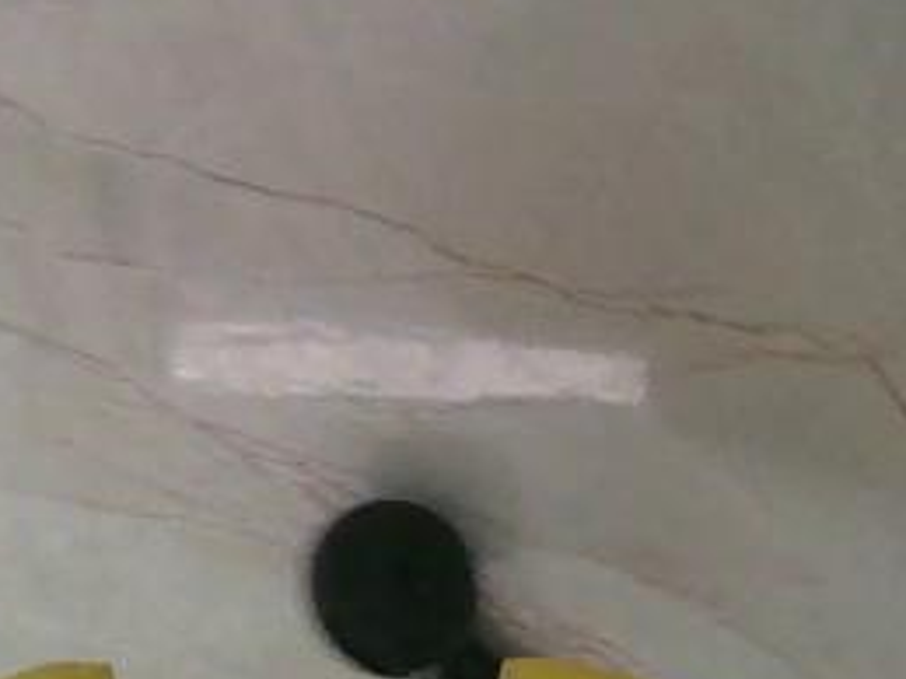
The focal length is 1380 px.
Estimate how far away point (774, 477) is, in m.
0.108
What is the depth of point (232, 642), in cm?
13.8
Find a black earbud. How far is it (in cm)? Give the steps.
Pixel: (397, 589)
Endpoints: (311, 549), (480, 626)
Apparent size = sqrt((480 - 311)^2 + (626 - 549)^2) = 186 px
Actual size ≈ 1.6 cm
Depth = focal length * actual size / apparent size = 1380 * 1.6 / 186 = 11.9 cm
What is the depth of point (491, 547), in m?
0.121
